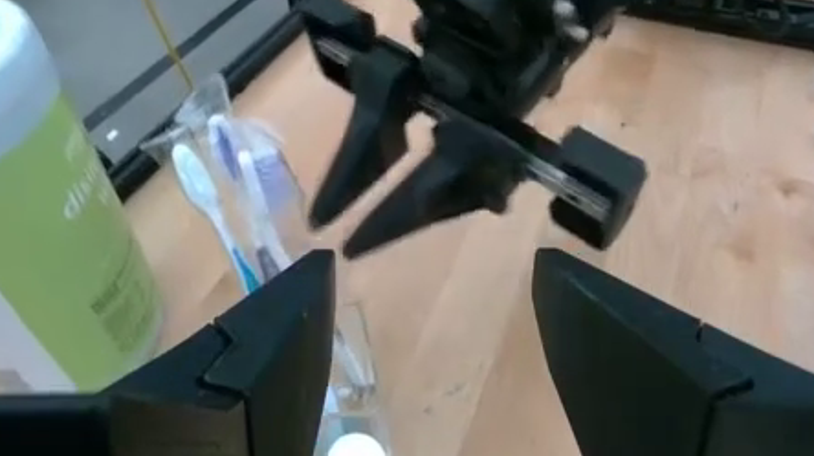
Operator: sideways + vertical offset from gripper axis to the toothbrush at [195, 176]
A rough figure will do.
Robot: 9 centimeters to the left, 4 centimeters down
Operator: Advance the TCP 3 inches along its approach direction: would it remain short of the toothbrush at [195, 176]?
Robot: Yes
